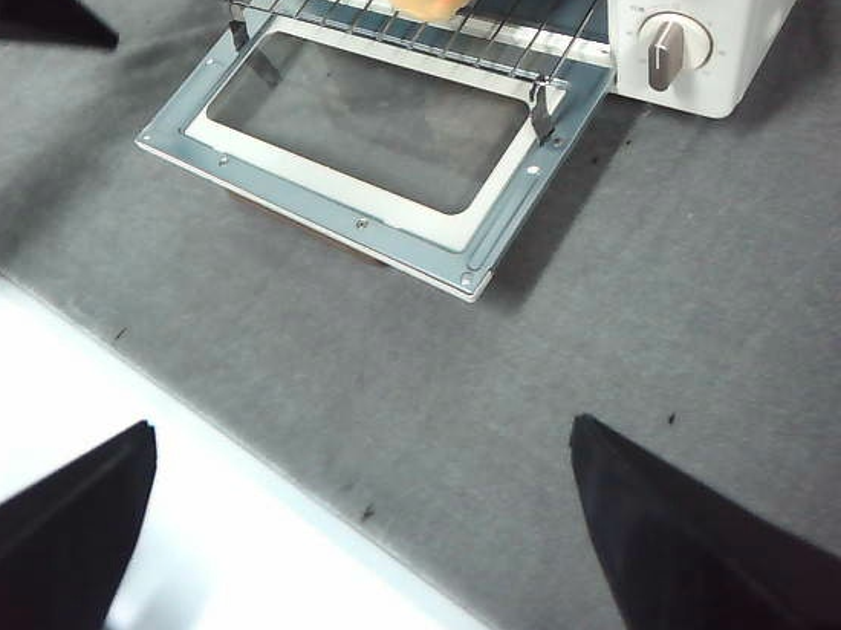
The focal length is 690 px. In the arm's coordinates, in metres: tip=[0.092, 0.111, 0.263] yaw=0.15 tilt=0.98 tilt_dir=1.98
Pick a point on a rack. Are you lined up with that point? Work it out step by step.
Rack: at (540, 5)
Going straight down, the gripper lands at: (554, 605)
Gap right in the picture: about 0.046 m (measured parallel to the ground, though from here the point appears left of the landing spot)
Gap up in the picture: about 0.346 m
Picture right, in the arm's axes = (cos(yaw), sin(yaw)) = (cos(0.15), sin(0.15)) = (0.989, 0.149)
Picture up, in the arm's axes = (-sin(yaw), cos(yaw)) = (-0.149, 0.989)
Move = gap right * picture right + gap up * picture up = 0.046 * (0.989, 0.149) + 0.346 * (-0.149, 0.989) = (-0.006, 0.349) m
New position = tip + move = (0.092, 0.111) + (-0.006, 0.349) = (0.086, 0.460) m
Length of the move = sqrt((-0.006)^2 + 0.349^2) = 0.349 m
Lined up (within 0.02 m)? 0.349 >= 0.02, so no
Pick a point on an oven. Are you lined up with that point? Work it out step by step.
Oven: at (407, 138)
Going straight down, the gripper lands at: (554, 605)
Gap right in the picture: about -0.057 m
Gap up in the picture: about 0.297 m
Picture right, in the arm's axes = (cos(yaw), sin(yaw)) = (cos(0.15), sin(0.15)) = (0.989, 0.149)
Picture up, in the arm's axes = (-sin(yaw), cos(yaw)) = (-0.149, 0.989)
Move = gap right * picture right + gap up * picture up = -0.057 * (0.989, 0.149) + 0.297 * (-0.149, 0.989) = (-0.101, 0.285) m
New position = tip + move = (0.092, 0.111) + (-0.101, 0.285) = (-0.009, 0.396) m
Length of the move = sqrt((-0.101)^2 + 0.285^2) = 0.302 m
Lined up (within 0.02 m)? 0.302 >= 0.02, so no
